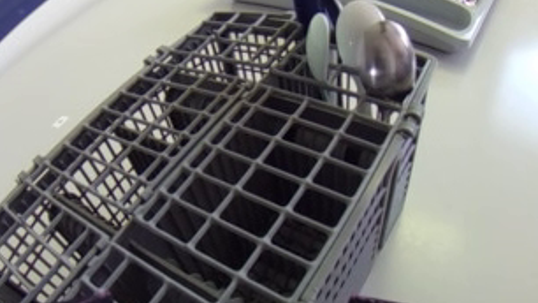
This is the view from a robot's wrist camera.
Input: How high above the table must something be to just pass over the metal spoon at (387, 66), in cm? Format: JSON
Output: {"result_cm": 14.3}
